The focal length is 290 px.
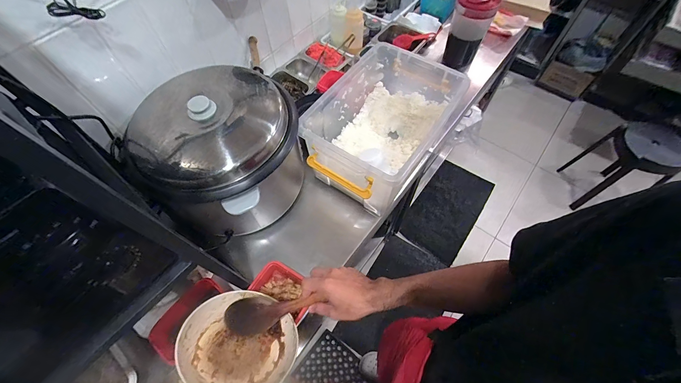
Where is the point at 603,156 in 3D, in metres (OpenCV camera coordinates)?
(1.527, -0.204, 1.698)

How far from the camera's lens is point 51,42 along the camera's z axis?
54.7 cm

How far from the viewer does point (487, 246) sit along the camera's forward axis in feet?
5.562

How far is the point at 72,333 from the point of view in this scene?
0.483m

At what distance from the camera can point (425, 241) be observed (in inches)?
66.76

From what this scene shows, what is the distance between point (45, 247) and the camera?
1.546 feet

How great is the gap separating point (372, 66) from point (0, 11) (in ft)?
2.498

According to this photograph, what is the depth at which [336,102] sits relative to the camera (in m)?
0.786

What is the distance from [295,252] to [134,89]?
585 millimetres

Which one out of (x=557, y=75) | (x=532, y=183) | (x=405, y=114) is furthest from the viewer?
(x=557, y=75)

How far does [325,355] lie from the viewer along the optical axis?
4.525 ft

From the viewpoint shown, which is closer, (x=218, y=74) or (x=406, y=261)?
(x=218, y=74)

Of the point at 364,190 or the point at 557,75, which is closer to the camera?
the point at 364,190

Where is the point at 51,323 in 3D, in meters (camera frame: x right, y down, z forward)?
(-0.459, 0.211, 0.465)

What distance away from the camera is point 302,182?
873 mm

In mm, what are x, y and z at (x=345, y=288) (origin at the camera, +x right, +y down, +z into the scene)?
(9, 164, 493)

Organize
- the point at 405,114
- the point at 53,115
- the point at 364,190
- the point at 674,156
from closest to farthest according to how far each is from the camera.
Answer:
the point at 53,115 < the point at 364,190 < the point at 405,114 < the point at 674,156

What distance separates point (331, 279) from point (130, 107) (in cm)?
65.9

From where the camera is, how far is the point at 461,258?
66.45 inches

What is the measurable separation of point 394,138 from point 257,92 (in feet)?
1.431

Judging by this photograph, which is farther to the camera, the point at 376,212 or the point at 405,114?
the point at 405,114

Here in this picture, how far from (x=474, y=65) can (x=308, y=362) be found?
4.910 feet

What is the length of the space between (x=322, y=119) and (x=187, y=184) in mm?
369
